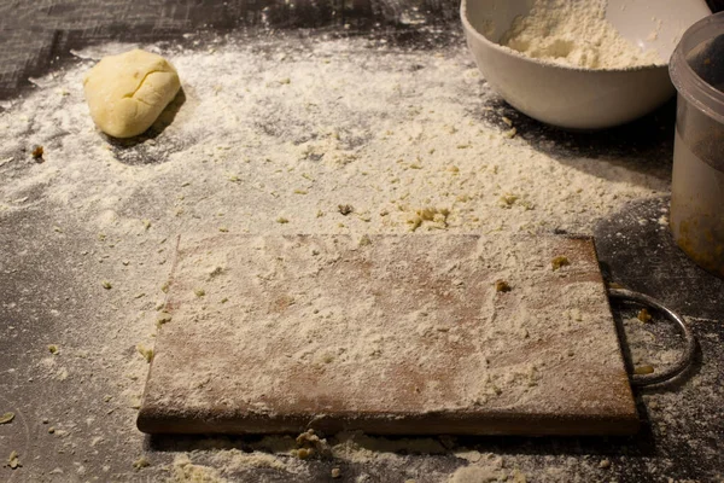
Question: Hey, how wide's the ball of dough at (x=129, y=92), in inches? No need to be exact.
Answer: 3 in

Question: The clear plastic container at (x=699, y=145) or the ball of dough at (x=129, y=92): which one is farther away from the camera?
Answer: the ball of dough

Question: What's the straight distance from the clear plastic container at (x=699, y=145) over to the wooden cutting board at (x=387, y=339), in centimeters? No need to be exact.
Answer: 23 cm

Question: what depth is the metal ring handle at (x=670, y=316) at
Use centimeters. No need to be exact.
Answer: 73 cm

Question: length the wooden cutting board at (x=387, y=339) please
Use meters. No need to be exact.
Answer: 0.27 m

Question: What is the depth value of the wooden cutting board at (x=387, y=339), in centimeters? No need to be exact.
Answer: 69 cm

